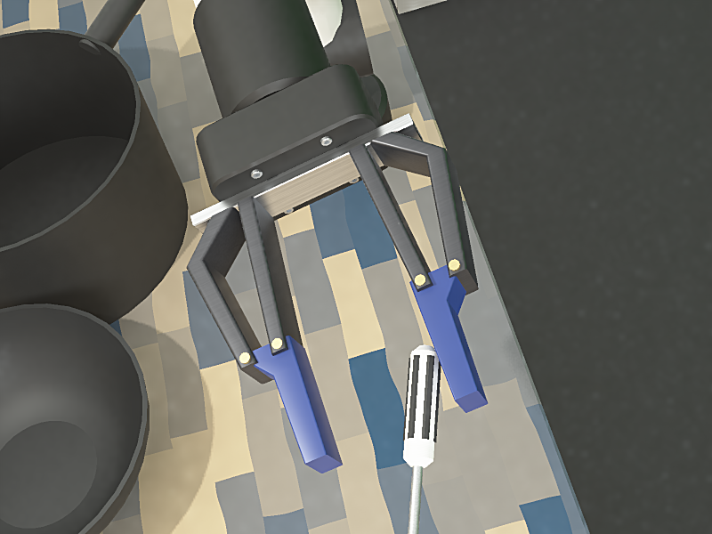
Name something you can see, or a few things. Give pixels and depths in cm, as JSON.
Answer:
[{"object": "screwdriver", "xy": [420, 422], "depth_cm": 41.5}]

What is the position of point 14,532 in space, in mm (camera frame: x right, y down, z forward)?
(-215, 167, 670)

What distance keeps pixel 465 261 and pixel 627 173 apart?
3.860 feet

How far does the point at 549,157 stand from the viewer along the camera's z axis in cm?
158.3

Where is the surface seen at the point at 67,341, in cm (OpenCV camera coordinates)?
(-19.1, 4.9, 70.5)

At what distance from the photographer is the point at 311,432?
0.42 meters

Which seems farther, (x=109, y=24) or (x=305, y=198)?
(x=109, y=24)

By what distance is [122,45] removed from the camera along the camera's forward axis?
3.000ft

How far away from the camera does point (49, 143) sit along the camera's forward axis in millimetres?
857

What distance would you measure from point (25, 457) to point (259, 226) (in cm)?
32.8

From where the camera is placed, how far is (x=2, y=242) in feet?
2.65

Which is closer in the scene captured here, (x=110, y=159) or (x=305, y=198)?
(x=305, y=198)

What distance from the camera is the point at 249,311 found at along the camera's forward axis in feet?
2.42

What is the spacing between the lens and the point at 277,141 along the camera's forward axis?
1.511ft

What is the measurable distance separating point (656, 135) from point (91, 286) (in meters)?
1.08

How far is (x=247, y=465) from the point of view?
2.211 feet

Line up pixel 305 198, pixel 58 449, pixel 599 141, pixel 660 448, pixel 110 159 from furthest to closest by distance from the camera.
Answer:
pixel 599 141 → pixel 660 448 → pixel 110 159 → pixel 58 449 → pixel 305 198

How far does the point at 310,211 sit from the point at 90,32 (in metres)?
0.20
